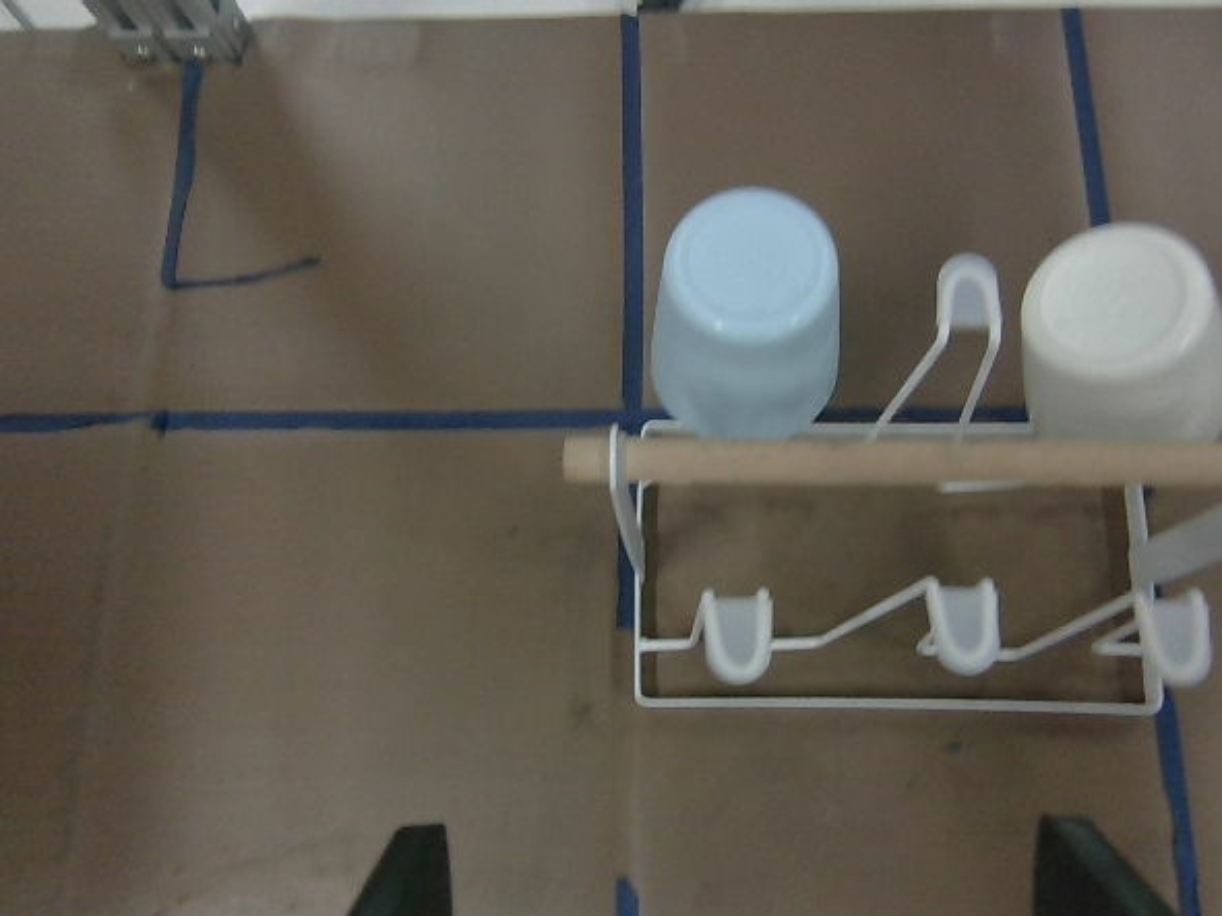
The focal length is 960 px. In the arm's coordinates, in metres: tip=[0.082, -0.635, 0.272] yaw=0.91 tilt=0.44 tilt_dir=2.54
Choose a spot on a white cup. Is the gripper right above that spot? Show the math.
White cup: at (1123, 325)
Going straight down, the gripper lands at: (718, 832)
Gap right in the picture ≈ 0.134 m
Gap up in the picture ≈ 0.154 m
Picture right, in the arm's axes = (cos(yaw), sin(yaw)) = (cos(0.91), sin(0.91)) = (0.614, 0.790)
Picture up, in the arm's axes = (-sin(yaw), cos(yaw)) = (-0.790, 0.614)
Move = gap right × picture right + gap up × picture up = 0.134 × (0.614, 0.790) + 0.154 × (-0.790, 0.614) = (-0.039, 0.200) m
Goal = tip + move = (0.082, -0.635) + (-0.039, 0.200) = (0.043, -0.435) m
Length of the move = √((-0.039)² + 0.200²) = 0.204 m
Lined up (within 0.02 m)? 0.204 ≥ 0.02, so no
